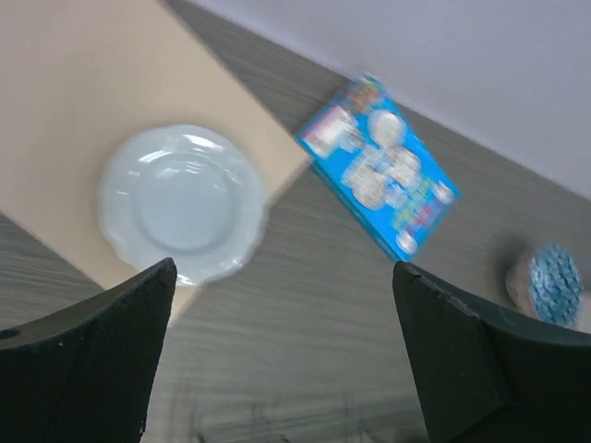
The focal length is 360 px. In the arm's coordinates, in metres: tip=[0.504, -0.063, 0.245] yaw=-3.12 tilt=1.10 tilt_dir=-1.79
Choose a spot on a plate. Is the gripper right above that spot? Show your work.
Plate: pixel (181, 193)
Spot straight below the gripper: (196, 277)
Offset right in the image ≈ -0.018 m
Offset up in the image ≈ 0.078 m
Image right, in the arm's axes = (cos(yaw), sin(yaw)) = (cos(-3.12), sin(-3.12)) = (-1.000, -0.022)
Image up, in the arm's axes = (-sin(yaw), cos(yaw)) = (0.022, -1.000)
Move = offset right × image right + offset up × image up = -0.018 × (-1.000, -0.022) + 0.078 × (0.022, -1.000) = (0.020, -0.078) m
Goal = tip + move = (0.504, -0.063) + (0.020, -0.078) = (0.524, -0.141) m
Distance to move = √(0.020² + (-0.078)²) = 0.081 m
Lined up (within 0.02 m)? 0.081 ≥ 0.02, so no
